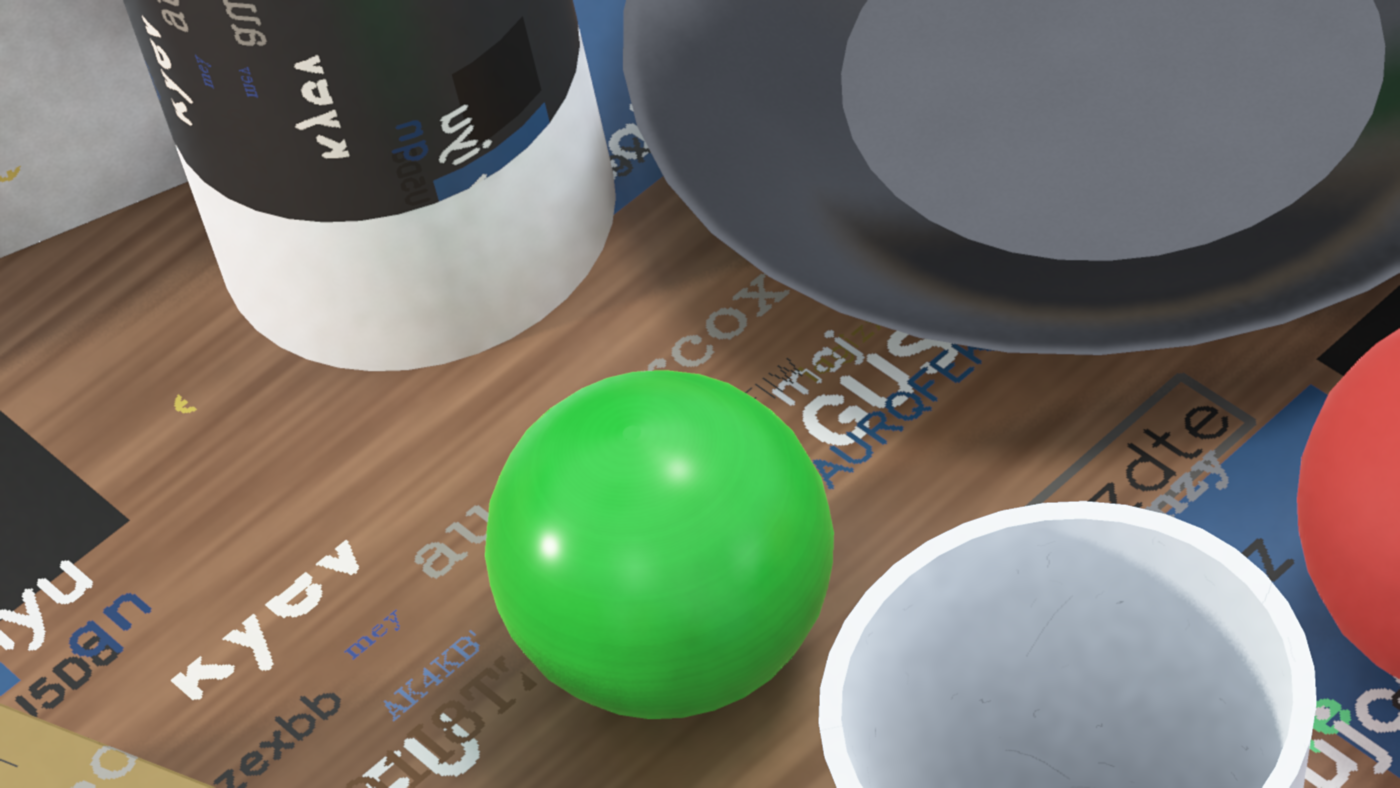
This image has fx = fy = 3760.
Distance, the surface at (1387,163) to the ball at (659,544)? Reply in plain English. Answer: Straight-line distance, the surface at (1387,163) to the ball at (659,544): 16.8 centimetres.
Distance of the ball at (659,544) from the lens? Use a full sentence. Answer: Measured from the camera, the ball at (659,544) is 58.4 centimetres away.
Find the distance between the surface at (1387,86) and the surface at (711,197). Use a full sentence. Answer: The 3D distance between the surface at (1387,86) and the surface at (711,197) comes to 12.7 centimetres.
